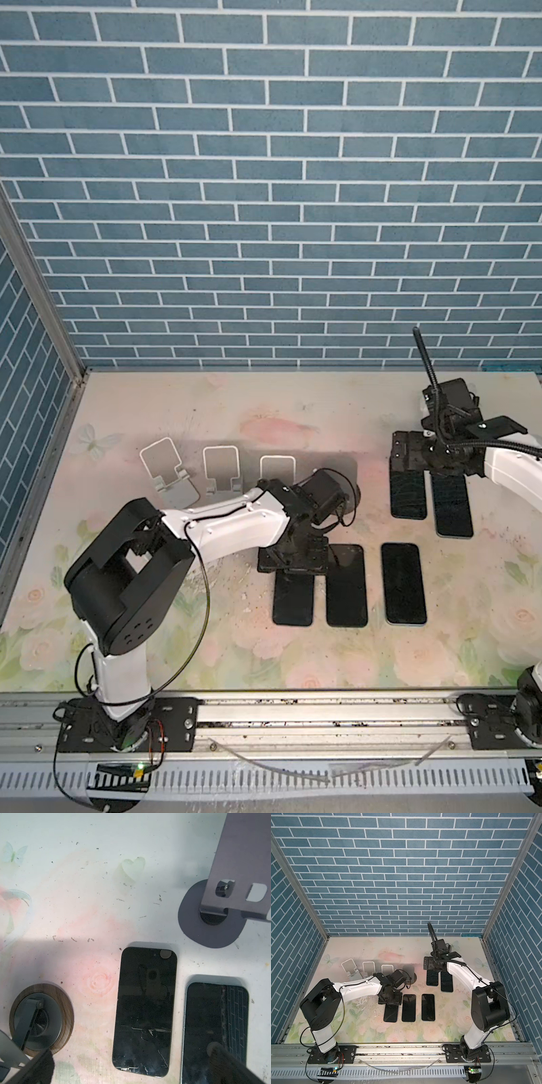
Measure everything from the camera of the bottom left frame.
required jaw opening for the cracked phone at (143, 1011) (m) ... 0.072
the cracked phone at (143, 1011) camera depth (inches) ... 8.2
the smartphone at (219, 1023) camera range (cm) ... 19.5
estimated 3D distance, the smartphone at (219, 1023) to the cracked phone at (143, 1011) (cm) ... 9.1
